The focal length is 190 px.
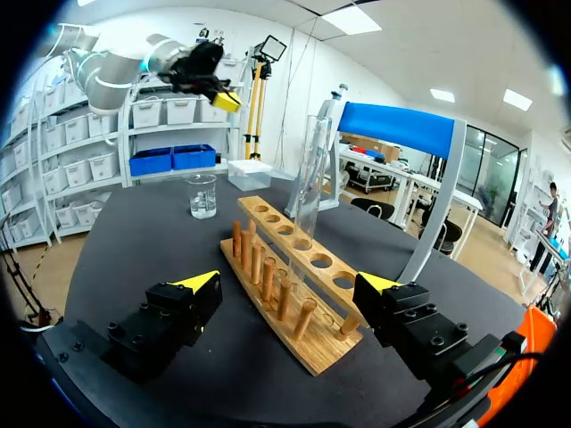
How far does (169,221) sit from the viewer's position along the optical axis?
34.7 centimetres

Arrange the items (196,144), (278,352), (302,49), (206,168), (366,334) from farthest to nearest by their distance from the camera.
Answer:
1. (302,49)
2. (196,144)
3. (206,168)
4. (366,334)
5. (278,352)

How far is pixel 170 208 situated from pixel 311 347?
424 millimetres

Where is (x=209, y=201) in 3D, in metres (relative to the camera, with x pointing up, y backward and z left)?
(0.014, -0.367, 0.167)

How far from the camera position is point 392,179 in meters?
3.517

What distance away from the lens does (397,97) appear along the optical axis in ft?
13.031

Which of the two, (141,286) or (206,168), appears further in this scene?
(206,168)

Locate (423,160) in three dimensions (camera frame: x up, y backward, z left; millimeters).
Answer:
(1446, -4493, -4040)

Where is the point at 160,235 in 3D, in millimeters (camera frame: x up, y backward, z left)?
(-53, -296, 247)

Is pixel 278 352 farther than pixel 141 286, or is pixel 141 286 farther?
pixel 141 286

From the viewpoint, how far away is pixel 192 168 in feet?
5.023

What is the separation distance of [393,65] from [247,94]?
3026 millimetres

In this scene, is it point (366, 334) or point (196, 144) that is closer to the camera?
point (366, 334)

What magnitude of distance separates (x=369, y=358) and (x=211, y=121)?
183.3cm

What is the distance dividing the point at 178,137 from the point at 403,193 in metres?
2.512

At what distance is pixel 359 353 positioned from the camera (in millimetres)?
148

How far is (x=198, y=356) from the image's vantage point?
0.128 meters

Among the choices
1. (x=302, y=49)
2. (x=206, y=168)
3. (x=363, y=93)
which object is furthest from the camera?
(x=363, y=93)

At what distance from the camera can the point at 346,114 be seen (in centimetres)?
32.4

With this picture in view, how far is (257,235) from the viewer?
31.7 cm

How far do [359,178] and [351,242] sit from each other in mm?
3135

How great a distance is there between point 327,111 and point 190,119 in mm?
1499

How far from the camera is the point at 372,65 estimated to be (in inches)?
107.63
